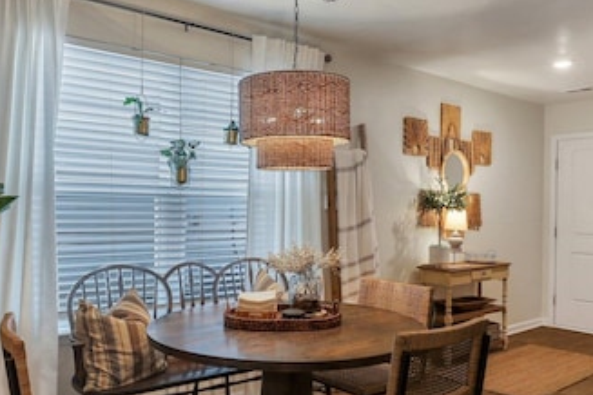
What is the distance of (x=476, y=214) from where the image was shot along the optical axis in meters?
5.40

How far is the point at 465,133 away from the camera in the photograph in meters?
5.40

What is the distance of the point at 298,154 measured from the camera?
2.72 meters

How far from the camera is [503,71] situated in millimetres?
4907

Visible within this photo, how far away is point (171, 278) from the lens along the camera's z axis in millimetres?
3341

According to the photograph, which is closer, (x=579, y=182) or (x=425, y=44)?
(x=425, y=44)

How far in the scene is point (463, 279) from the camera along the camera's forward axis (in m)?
4.67

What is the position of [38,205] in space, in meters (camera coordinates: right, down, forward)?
(-1.28, 0.04, 2.77)

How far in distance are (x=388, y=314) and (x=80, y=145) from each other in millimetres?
1881

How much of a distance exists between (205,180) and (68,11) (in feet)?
4.02

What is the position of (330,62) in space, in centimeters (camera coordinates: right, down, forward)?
(25, -100, 415)

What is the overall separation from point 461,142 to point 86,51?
11.6 feet

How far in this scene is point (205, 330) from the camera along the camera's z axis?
7.72ft

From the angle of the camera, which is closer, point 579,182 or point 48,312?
point 48,312

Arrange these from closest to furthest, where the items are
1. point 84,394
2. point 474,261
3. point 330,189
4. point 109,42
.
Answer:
point 84,394 < point 109,42 < point 330,189 < point 474,261

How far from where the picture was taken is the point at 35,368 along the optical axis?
2.74m

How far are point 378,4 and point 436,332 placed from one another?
7.42 ft

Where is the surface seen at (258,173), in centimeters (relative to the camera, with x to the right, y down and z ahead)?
(-25, -16, 363)

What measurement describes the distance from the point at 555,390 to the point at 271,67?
298cm

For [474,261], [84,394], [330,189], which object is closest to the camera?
[84,394]

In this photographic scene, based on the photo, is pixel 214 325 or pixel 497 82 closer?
pixel 214 325

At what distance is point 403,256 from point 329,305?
222 cm

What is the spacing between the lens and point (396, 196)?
4.74 meters
